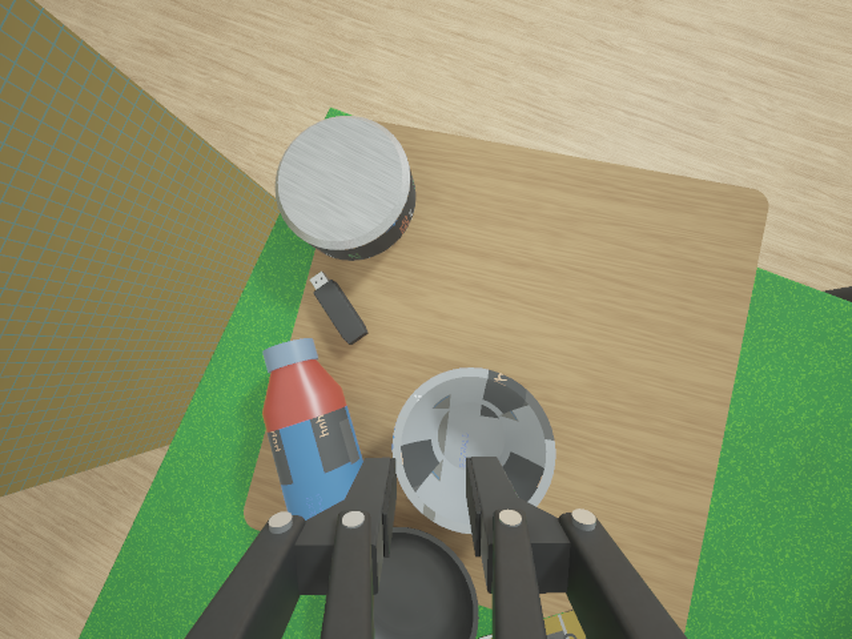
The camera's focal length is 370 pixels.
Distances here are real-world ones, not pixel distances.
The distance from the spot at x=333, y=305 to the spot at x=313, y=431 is 0.081 m.
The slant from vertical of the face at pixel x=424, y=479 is 29°.
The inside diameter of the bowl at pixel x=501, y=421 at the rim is 0.077 m.
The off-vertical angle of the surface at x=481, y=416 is 90°.
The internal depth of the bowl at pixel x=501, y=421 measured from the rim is 0.030 m.
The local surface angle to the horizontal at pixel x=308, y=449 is 14°.
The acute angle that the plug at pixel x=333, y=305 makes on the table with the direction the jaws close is 56°.
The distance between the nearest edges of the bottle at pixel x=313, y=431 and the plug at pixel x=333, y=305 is 0.016 m.
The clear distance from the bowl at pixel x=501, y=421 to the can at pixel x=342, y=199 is 0.088 m.
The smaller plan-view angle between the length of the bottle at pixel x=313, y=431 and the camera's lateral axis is 72°.
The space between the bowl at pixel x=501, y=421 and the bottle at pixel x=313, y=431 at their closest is 0.025 m.
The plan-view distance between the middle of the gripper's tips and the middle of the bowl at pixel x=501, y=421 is 0.021 m.
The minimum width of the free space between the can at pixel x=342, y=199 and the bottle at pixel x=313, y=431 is 0.054 m.
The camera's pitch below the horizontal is 82°.
